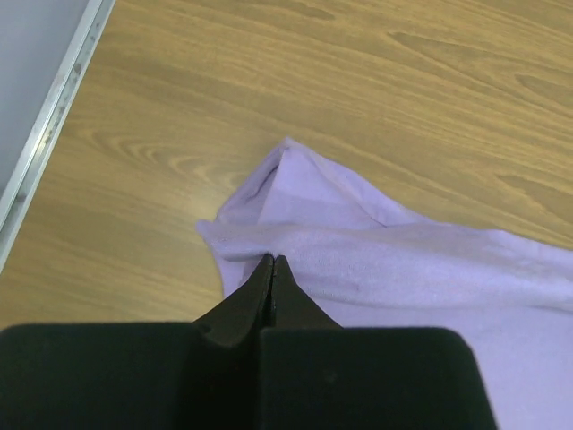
Q1. So how far away from us is the metal rail in this picture?
A1. 0.283 metres

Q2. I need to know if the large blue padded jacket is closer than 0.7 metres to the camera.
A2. I can't see the large blue padded jacket here.

Q3. What distance is pixel 183,192 from the camera at?
A3. 0.282 metres

